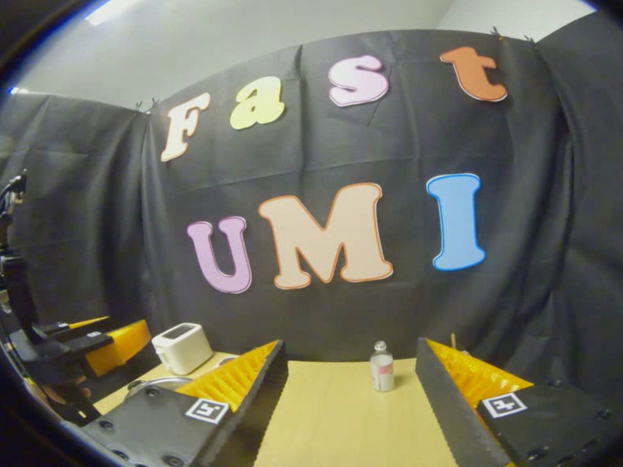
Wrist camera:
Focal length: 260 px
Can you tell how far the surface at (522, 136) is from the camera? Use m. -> approximately 0.583 metres
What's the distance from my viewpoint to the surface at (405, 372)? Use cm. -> approximately 65.2 centimetres
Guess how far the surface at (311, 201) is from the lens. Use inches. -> approximately 30.7 inches
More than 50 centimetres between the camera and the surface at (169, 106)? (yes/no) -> yes
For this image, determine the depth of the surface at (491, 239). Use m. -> approximately 0.650 metres
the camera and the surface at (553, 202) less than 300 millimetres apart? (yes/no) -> no
